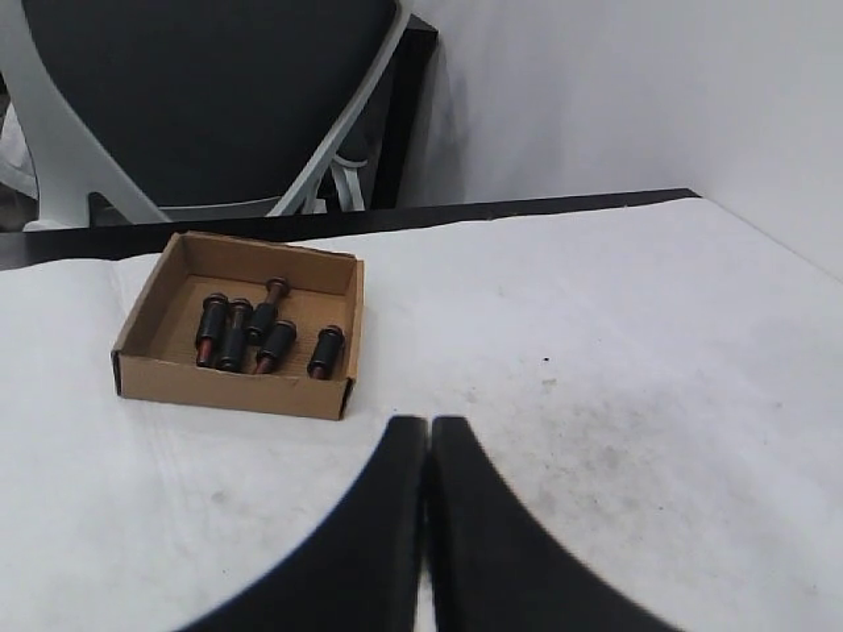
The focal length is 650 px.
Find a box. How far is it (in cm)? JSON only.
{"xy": [156, 312], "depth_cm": 47.8}
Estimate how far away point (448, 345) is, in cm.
54.3
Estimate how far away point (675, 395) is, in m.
0.545
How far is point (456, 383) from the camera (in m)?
0.505
